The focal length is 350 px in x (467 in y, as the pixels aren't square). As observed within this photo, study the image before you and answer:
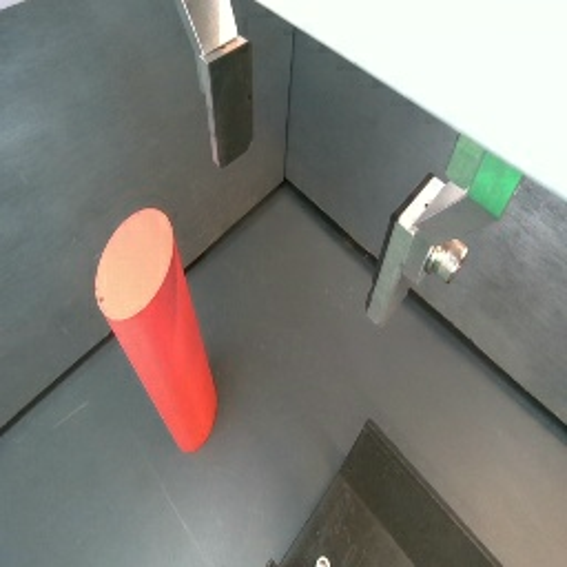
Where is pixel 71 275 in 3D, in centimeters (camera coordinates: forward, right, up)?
(29.9, -17.8, 0.7)

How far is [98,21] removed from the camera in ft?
0.986

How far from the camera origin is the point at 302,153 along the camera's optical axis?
0.397 metres

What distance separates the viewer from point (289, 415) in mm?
289

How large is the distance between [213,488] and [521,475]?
0.237m

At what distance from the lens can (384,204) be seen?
34.6cm

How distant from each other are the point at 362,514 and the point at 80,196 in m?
0.300

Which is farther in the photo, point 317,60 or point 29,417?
point 317,60

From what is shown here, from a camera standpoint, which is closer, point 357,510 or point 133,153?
point 357,510

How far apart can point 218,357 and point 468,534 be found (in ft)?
0.691

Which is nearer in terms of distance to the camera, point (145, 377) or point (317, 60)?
point (145, 377)

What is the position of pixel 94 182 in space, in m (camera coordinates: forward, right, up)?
(0.305, -0.162, 0.069)

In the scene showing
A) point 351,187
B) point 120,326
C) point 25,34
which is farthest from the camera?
point 351,187

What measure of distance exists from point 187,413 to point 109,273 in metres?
0.099

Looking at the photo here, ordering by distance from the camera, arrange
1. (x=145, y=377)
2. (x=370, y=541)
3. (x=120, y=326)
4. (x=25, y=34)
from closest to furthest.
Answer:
1. (x=120, y=326)
2. (x=145, y=377)
3. (x=370, y=541)
4. (x=25, y=34)

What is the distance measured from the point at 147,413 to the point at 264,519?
11.7 cm

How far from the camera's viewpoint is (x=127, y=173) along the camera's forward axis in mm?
319

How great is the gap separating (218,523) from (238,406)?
0.069m

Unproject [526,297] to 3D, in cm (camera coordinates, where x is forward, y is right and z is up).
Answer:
(28.3, 20.5, -0.7)

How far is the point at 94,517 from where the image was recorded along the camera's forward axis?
255 mm

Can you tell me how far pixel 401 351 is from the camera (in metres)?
0.315

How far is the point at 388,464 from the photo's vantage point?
24.0 cm

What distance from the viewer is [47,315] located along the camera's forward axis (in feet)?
0.955
